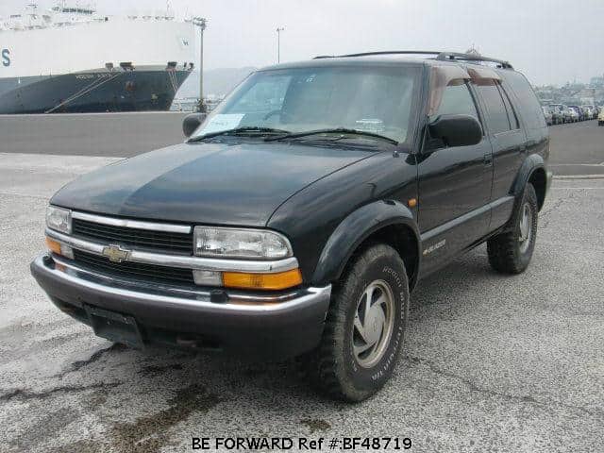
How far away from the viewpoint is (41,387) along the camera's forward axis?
3283 mm

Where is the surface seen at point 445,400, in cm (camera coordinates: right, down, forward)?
(75, 90, 308)

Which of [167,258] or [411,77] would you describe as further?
[411,77]

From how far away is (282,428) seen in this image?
2.82m

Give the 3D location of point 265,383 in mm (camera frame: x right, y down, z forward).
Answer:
(-201, 869, 3287)

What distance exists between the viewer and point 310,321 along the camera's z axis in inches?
102

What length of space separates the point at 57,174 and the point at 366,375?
10.7m

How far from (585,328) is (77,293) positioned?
326 cm

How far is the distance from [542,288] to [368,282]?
2.64m

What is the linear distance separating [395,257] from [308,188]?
697 millimetres

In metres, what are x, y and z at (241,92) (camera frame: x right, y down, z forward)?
(-0.45, -0.98, 4.35)

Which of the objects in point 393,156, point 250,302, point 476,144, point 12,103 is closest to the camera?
point 250,302

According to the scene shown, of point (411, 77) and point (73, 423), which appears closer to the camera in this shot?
point (73, 423)

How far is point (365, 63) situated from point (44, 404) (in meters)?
2.78

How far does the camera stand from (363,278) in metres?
2.88

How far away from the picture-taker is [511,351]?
3.69 m

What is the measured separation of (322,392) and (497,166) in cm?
250

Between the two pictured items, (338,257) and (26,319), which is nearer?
(338,257)

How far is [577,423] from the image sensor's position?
284cm

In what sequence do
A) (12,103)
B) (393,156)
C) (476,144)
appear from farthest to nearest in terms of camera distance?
(12,103) → (476,144) → (393,156)

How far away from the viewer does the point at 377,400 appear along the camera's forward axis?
10.2ft

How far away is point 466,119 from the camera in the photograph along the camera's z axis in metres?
3.50

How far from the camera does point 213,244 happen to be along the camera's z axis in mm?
2578
